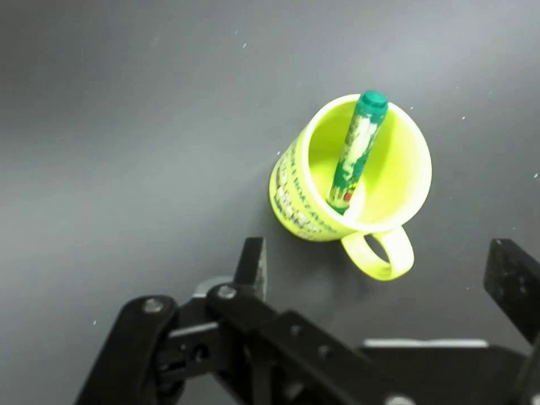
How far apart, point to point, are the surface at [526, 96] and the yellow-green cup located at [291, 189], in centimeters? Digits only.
30.3
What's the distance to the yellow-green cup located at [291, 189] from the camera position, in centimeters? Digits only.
26.3
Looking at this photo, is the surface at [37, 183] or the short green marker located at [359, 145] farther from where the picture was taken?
surface at [37, 183]
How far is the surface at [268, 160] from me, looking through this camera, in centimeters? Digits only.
33.1
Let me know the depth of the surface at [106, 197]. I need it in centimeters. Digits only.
30.1
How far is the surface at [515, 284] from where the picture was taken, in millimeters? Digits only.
133
